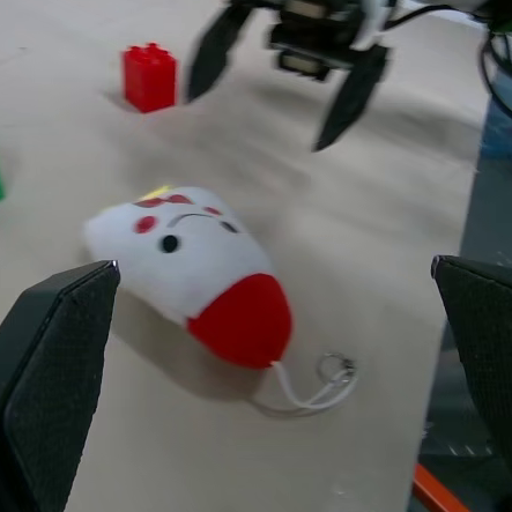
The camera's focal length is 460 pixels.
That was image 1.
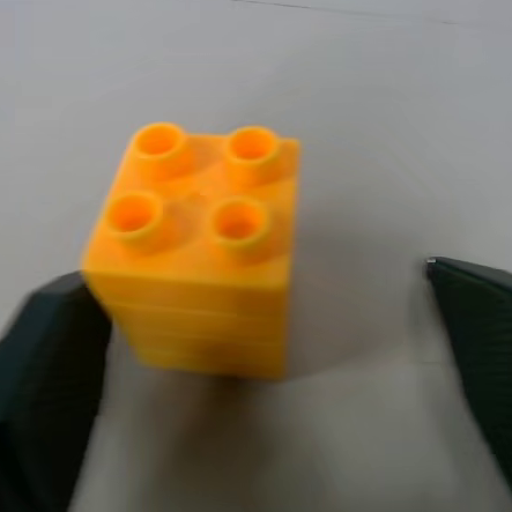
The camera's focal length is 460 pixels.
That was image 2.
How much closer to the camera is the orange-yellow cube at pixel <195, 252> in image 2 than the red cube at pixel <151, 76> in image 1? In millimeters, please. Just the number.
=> 264
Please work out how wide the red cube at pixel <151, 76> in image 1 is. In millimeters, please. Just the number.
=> 41
